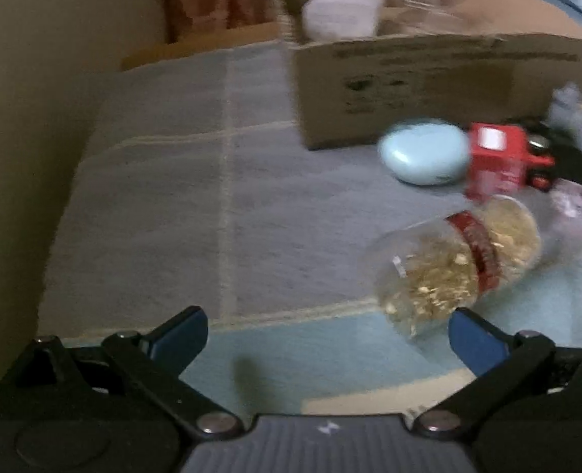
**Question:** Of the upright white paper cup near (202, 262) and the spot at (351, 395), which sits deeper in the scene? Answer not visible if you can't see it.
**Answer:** not visible

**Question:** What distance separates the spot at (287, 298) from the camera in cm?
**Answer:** Close to 18.5 centimeters.

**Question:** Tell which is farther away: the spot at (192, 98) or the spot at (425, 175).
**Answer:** The more distant is the spot at (192, 98).

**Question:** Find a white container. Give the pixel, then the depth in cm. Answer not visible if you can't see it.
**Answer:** (340, 8), 27.8 centimeters

